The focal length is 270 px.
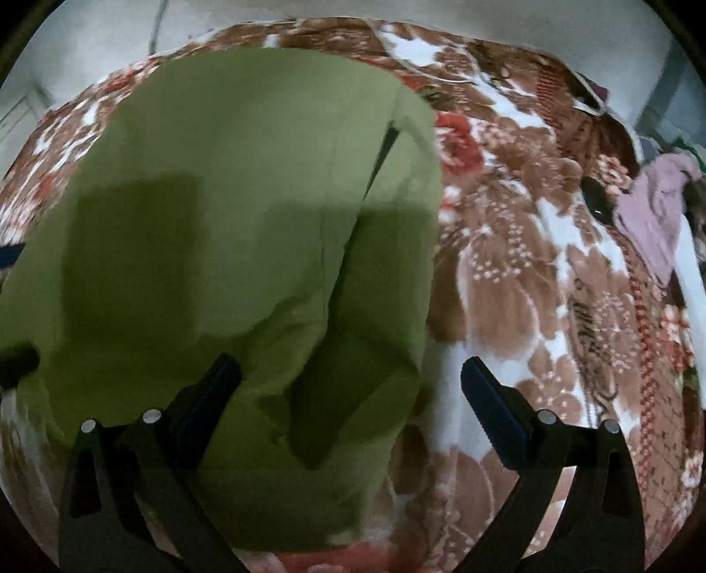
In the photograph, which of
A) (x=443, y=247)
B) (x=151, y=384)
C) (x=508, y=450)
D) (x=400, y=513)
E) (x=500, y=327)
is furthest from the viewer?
(x=443, y=247)

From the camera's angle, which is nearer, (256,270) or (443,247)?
(256,270)

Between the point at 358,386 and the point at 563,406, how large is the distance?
0.594 ft

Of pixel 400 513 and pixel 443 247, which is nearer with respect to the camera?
pixel 400 513

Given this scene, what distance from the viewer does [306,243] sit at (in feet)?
0.397

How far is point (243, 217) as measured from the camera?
0.367ft

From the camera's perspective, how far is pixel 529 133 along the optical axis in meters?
0.308

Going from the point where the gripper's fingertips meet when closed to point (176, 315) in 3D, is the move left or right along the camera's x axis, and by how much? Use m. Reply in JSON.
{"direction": "left", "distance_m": 0.077}

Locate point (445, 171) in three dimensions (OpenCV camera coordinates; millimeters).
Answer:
(98, -119, 251)

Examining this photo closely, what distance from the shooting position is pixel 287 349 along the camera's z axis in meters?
0.106

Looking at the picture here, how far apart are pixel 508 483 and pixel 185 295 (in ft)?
0.714

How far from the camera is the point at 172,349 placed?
0.324 feet

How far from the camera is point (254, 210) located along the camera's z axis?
11.4 cm

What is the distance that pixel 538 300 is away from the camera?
0.190 metres

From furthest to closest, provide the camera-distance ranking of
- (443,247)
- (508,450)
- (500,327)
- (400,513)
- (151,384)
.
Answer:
(443,247), (500,327), (400,513), (151,384), (508,450)

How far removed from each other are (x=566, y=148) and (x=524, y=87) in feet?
0.529

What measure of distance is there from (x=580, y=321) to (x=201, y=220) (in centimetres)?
30.4

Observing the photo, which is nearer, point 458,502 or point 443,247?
point 458,502

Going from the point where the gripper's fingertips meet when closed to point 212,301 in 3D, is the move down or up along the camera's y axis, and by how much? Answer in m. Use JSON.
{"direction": "up", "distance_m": 0.030}

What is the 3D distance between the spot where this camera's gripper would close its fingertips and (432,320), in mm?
68

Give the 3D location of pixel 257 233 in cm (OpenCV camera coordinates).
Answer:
(-4.1, -2.3, 11.4)

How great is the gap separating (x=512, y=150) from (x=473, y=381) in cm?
32.8

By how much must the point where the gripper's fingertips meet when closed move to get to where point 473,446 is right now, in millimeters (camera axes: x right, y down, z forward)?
(73, 61, 4)

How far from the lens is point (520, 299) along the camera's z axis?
188 millimetres

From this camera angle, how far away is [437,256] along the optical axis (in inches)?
7.74

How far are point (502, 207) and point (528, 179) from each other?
0.287 ft

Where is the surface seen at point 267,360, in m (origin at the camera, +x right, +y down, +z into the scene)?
(-0.034, 0.030, 0.103)
